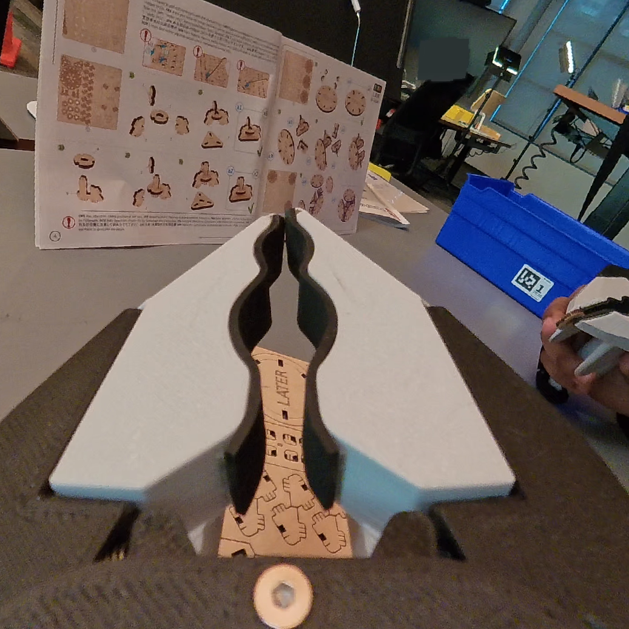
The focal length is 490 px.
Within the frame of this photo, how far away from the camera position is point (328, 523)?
9.04 inches

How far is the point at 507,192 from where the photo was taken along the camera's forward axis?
30.98 inches

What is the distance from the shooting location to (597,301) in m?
0.323

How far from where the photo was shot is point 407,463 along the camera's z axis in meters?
0.071

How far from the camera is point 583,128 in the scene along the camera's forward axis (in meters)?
1.909

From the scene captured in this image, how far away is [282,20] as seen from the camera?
385 millimetres

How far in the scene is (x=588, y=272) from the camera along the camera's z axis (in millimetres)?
576
